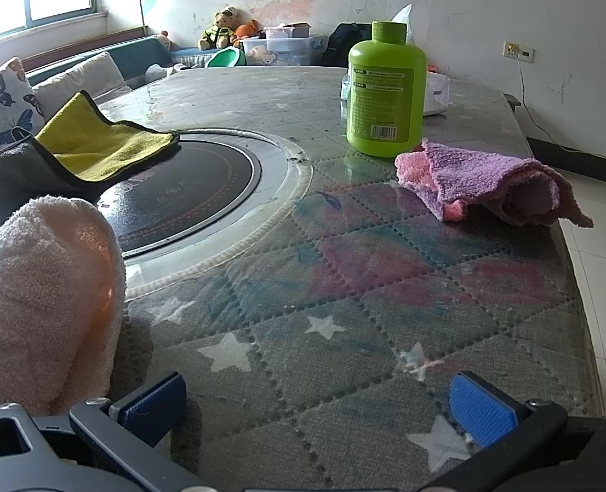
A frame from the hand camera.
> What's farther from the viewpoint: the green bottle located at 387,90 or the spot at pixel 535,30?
spot at pixel 535,30
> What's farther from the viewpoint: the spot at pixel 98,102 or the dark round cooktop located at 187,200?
spot at pixel 98,102
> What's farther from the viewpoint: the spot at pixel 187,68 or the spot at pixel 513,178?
spot at pixel 187,68
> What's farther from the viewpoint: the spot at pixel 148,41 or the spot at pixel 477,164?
spot at pixel 148,41
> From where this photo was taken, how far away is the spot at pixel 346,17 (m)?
2.14
